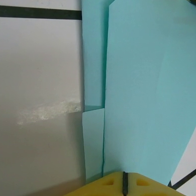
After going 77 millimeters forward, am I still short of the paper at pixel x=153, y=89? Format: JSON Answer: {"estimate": false}
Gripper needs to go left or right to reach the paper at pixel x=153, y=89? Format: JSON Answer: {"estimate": "right"}
